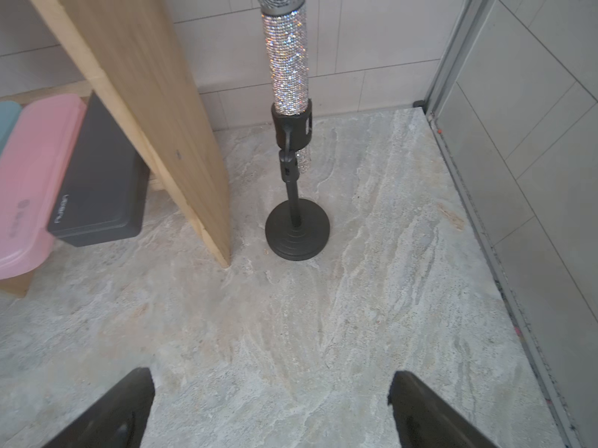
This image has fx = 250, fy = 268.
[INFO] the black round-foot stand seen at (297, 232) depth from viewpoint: 427mm.
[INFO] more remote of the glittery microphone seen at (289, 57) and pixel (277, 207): Pixel (277, 207).
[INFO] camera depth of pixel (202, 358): 349mm.
